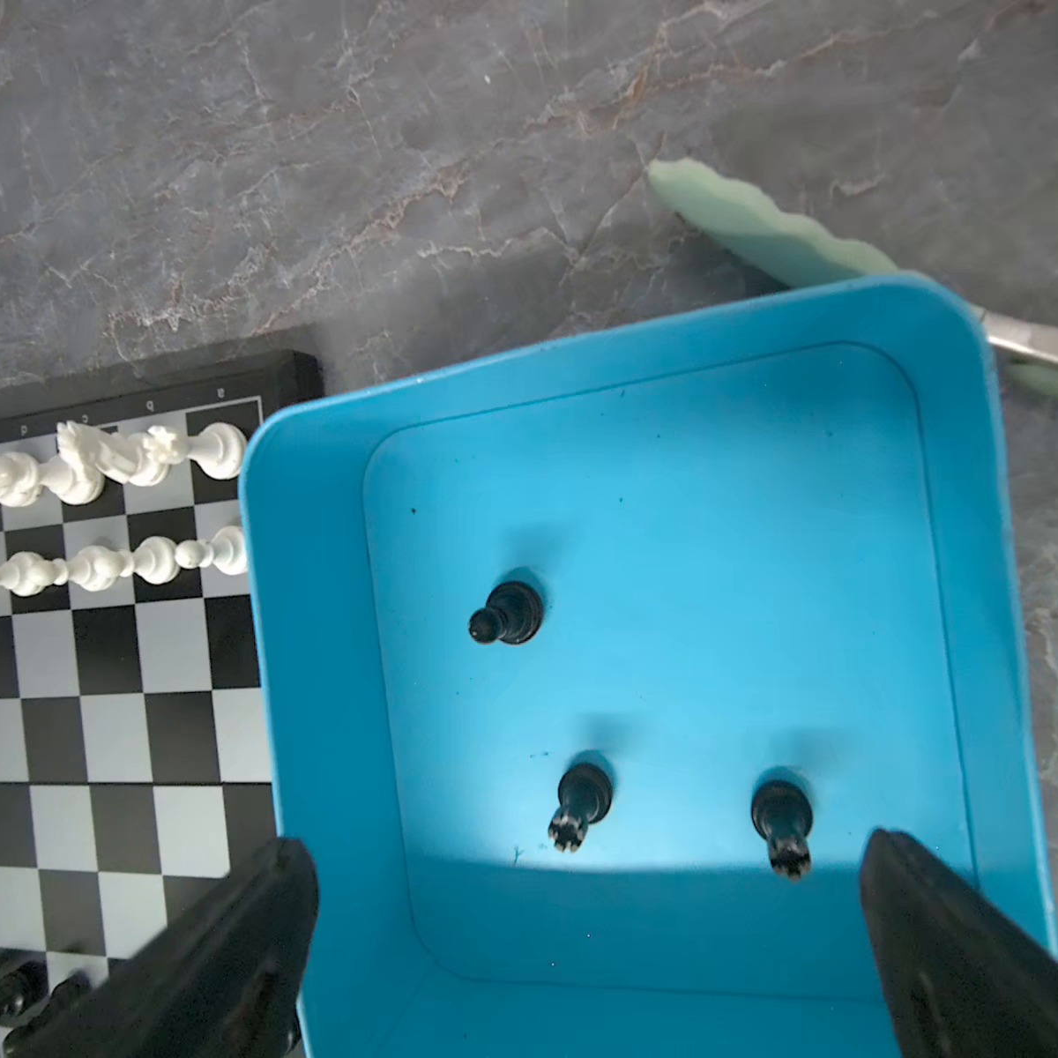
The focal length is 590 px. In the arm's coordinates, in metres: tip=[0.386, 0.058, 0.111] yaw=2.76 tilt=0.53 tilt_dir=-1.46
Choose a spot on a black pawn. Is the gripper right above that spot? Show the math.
Black pawn: at (507, 622)
Where the gripper would land: (660, 692)
Error right in the picture ≈ -0.043 m
Error up in the picture ≈ 0.022 m
Picture right, in the arm's axes = (cos(yaw), sin(yaw)) = (cos(2.76), sin(2.76)) = (-0.928, 0.372)
Picture up, in the arm's axes = (-sin(yaw), cos(yaw)) = (-0.372, -0.928)
Move = error right · picture right + error up · picture up = -0.043 · (-0.928, 0.372) + 0.022 · (-0.372, -0.928) = (0.032, -0.036) m
New position = tip + move = (0.386, 0.058) + (0.032, -0.036) = (0.418, 0.022) m
Distance to move = √(0.032² + (-0.036)²) = 0.048 m
Lined up (within 0.02 m)? 0.048 ≥ 0.02, so no
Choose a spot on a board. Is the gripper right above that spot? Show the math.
Board: at (42, 736)
Where the gripper would land: (660, 692)
Error right in the picture ≈ -0.242 m
Error up in the picture ≈ -0.028 m
Picture right, in the arm's axes = (cos(yaw), sin(yaw)) = (cos(2.76), sin(2.76)) = (-0.928, 0.372)
Picture up, in the arm's axes = (-sin(yaw), cos(yaw)) = (-0.372, -0.928)
Move = error right · picture right + error up · picture up = -0.242 · (-0.928, 0.372) + (-0.028) · (-0.372, -0.928) = (0.235, -0.064) m
New position = tip + move = (0.386, 0.058) + (0.235, -0.064) = (0.621, -0.006) m
Distance to move = √(0.235² + (-0.064)²) = 0.244 m
Lined up (within 0.02 m)? 0.244 ≥ 0.02, so no
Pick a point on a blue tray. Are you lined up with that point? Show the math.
Blue tray: at (730, 475)
Where the gripper would land: (660, 692)
Error right in the picture ≈ 0.021 m
Error up in the picture ≈ 0.065 m
Picture right, in the arm's axes = (cos(yaw), sin(yaw)) = (cos(2.76), sin(2.76)) = (-0.928, 0.372)
Picture up, in the arm's axes = (-sin(yaw), cos(yaw)) = (-0.372, -0.928)
Move = error right · picture right + error up · picture up = 0.021 · (-0.928, 0.372) + 0.065 · (-0.372, -0.928) = (-0.044, -0.053) m
New position = tip + move = (0.386, 0.058) + (-0.044, -0.053) = (0.342, 0.005) m
Distance to move = √((-0.044)² + (-0.053)²) = 0.069 m
Lined up (within 0.02 m)? 0.069 ≥ 0.02, so no
